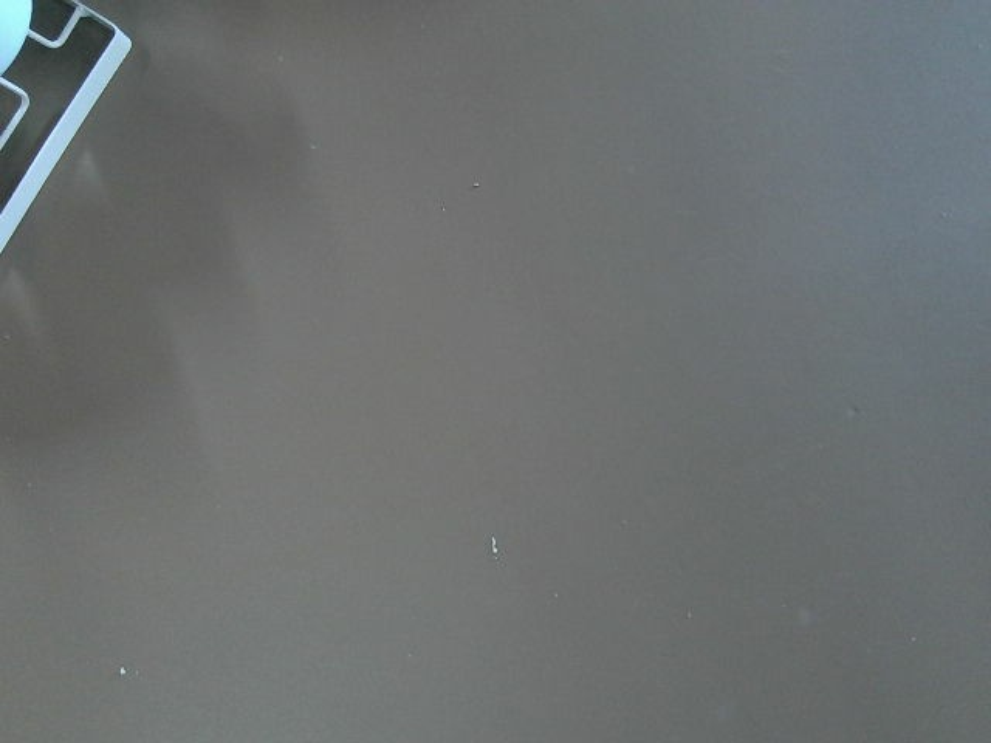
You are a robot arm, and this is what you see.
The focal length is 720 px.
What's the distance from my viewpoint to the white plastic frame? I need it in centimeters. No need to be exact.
roughly 40 cm

